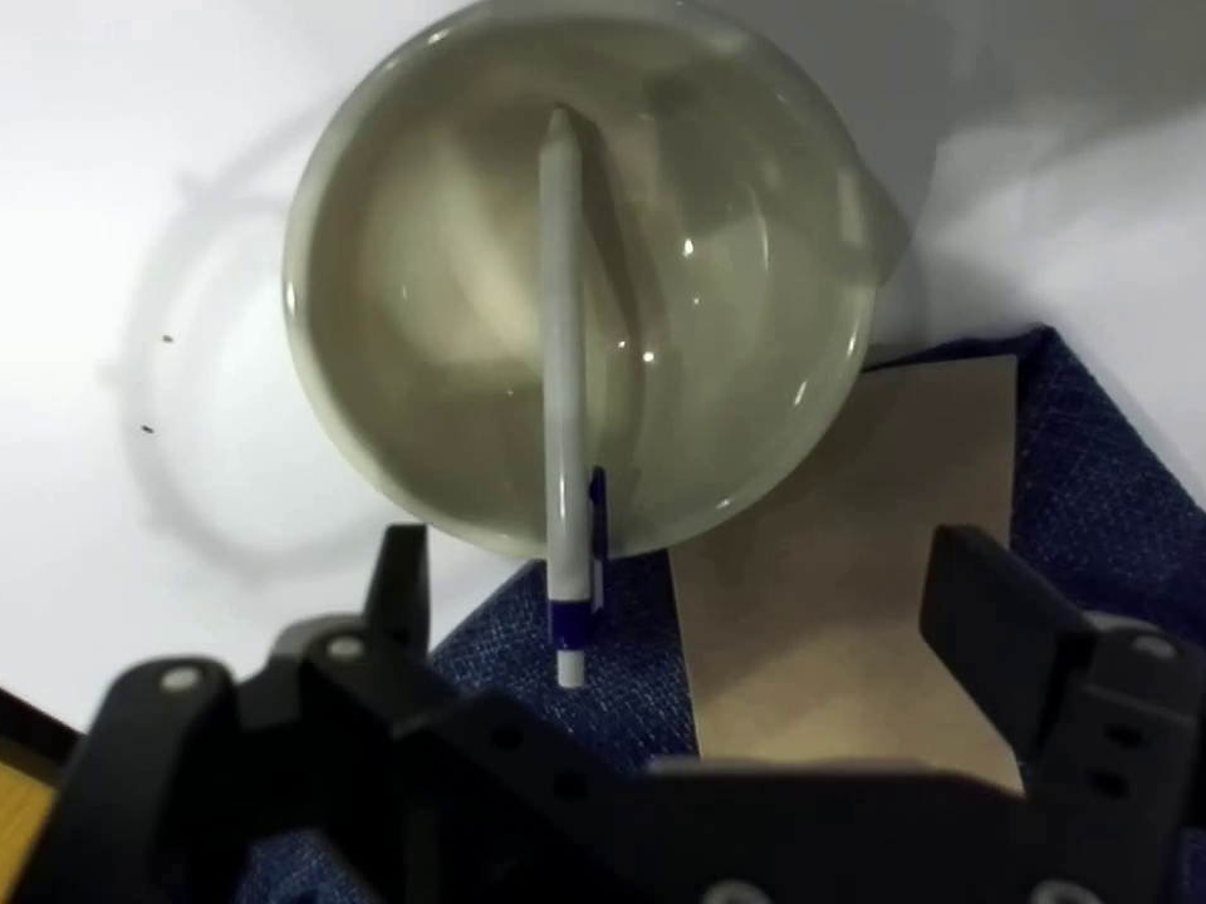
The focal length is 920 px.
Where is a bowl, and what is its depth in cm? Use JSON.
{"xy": [730, 242], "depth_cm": 22.2}
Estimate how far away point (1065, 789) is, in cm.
8.3
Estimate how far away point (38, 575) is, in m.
0.304
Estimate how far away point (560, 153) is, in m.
0.206
